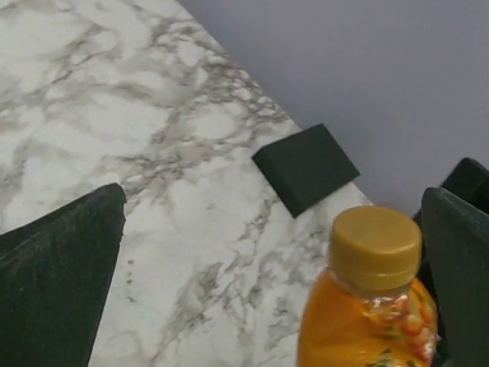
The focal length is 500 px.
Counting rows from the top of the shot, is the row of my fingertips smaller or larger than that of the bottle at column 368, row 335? The row number is smaller for the fingertips.
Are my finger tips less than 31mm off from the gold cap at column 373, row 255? no
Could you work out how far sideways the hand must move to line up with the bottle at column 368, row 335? Roughly 0.039m right for the bottle at column 368, row 335.
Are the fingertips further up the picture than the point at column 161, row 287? Yes.
